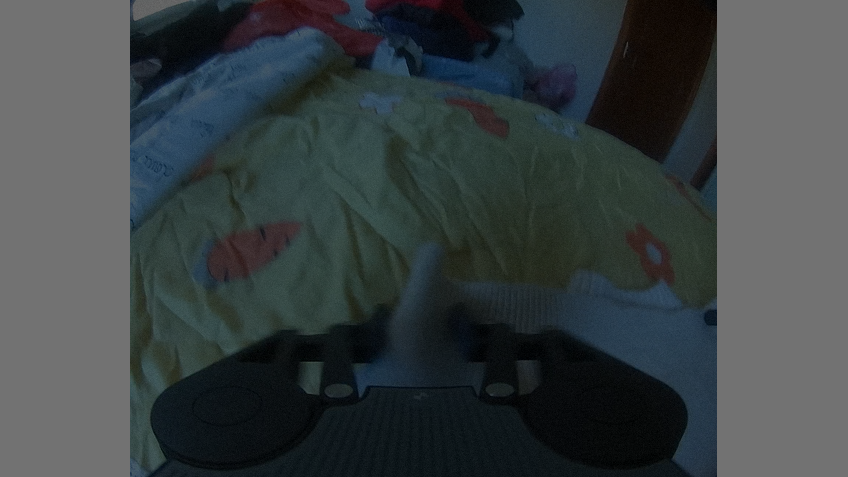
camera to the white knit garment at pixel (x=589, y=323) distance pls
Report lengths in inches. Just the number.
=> 5.8
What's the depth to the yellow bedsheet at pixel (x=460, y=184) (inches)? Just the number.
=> 10.1
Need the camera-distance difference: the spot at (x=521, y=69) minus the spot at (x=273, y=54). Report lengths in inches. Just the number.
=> 40.3
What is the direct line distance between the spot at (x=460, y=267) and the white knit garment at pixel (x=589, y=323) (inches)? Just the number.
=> 3.9
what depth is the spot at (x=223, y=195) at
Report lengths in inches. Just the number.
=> 8.1
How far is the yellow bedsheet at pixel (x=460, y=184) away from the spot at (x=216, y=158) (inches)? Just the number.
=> 10.0
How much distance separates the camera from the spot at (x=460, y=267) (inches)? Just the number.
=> 7.6
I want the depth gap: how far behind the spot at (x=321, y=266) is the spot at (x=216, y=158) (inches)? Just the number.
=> 1.7
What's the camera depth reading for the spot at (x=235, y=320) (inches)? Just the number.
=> 5.5
